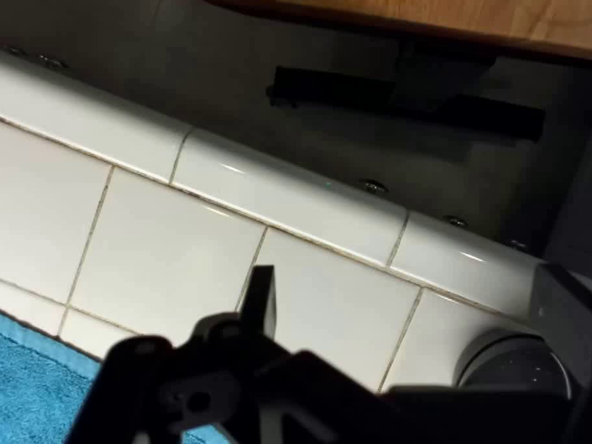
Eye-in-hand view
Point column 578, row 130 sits 35.1 inches from the camera.
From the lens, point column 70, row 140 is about 13.0 inches away.
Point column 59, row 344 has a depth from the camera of 13.6 inches.
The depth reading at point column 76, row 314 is 13.5 inches.
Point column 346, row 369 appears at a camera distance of 12.8 inches.
